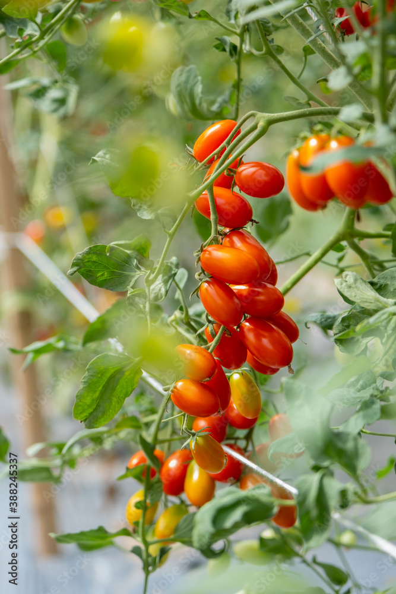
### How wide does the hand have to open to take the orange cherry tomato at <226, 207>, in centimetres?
~2.2 centimeters.

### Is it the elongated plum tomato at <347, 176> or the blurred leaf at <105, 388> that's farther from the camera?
The blurred leaf.

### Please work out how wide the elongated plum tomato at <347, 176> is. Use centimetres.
~2.3 centimeters.

